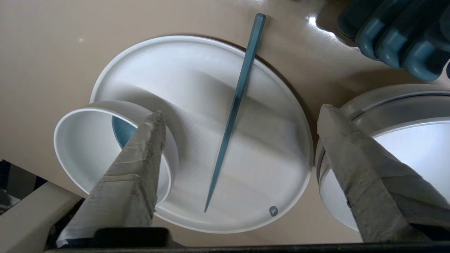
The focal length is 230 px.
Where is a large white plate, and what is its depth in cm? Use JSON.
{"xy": [172, 75], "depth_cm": 21.8}
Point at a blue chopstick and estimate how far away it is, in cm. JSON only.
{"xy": [260, 18], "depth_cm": 17.7}
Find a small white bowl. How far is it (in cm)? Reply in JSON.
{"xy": [88, 148], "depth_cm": 24.2}
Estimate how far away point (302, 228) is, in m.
0.280
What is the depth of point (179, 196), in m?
0.306
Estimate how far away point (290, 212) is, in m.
0.272
